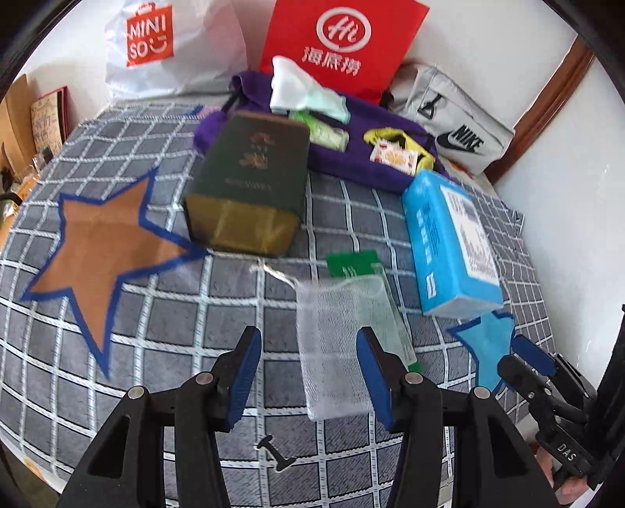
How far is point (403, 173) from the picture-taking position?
253 mm

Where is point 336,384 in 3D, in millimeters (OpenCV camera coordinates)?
(20, 83, 162)

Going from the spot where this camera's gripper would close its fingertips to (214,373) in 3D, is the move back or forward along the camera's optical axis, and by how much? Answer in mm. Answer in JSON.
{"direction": "back", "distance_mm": 53}

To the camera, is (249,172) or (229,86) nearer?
(249,172)

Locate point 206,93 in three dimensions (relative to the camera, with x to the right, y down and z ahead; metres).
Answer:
(-0.164, -0.284, 0.280)

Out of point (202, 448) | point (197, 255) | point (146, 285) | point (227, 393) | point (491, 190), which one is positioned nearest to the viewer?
point (202, 448)

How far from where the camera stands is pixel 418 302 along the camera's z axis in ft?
0.728

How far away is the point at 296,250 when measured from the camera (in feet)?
0.666

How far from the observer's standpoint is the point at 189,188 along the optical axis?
5.18 inches

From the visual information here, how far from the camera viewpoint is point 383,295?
19.4cm

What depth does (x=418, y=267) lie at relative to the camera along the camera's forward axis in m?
0.232

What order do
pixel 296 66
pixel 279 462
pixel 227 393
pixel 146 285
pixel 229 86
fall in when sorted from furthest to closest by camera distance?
pixel 229 86 → pixel 296 66 → pixel 146 285 → pixel 279 462 → pixel 227 393

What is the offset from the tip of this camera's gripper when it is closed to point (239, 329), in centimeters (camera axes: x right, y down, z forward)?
(-4.8, 0.5, 2.9)

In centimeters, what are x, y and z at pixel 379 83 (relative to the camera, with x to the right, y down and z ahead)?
(12.3, -33.0, 31.2)

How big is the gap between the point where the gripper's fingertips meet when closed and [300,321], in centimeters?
4.6

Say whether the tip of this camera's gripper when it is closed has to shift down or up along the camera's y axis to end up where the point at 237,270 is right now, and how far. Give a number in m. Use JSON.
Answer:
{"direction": "up", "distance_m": 0.035}

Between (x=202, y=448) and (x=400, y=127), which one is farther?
(x=400, y=127)

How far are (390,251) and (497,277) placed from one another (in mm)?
125

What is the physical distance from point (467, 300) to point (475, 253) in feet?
0.179

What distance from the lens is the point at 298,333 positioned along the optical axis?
0.172 m

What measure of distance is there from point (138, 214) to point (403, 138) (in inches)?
14.48

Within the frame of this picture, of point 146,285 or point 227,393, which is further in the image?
point 146,285

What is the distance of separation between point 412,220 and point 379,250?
6.3 centimetres

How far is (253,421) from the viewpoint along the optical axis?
0.440 feet

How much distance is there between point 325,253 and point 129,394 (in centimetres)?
18.1

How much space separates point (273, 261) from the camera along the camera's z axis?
191mm

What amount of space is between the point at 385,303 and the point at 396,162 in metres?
0.206
